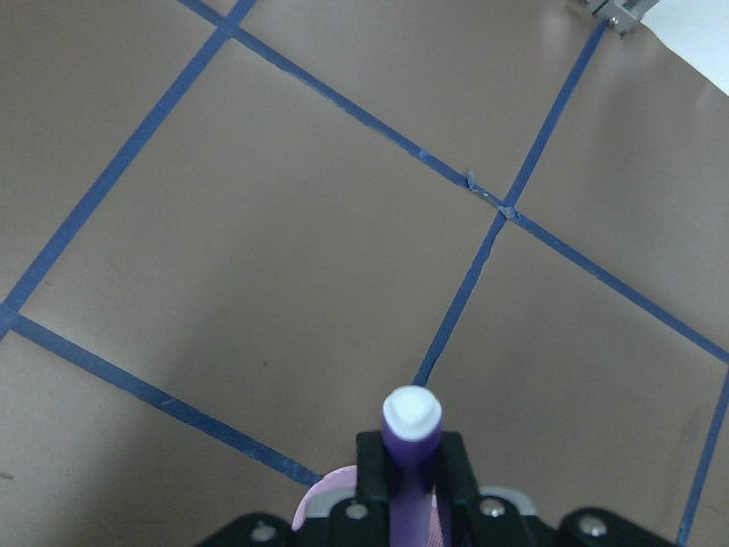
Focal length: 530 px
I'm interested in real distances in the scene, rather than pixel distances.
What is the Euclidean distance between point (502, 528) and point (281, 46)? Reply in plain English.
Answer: Looks like 36.5 centimetres.
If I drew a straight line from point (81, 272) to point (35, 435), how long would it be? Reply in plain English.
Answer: About 9.7 centimetres, straight-line.
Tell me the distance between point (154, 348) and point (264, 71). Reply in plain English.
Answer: roughly 20.6 centimetres
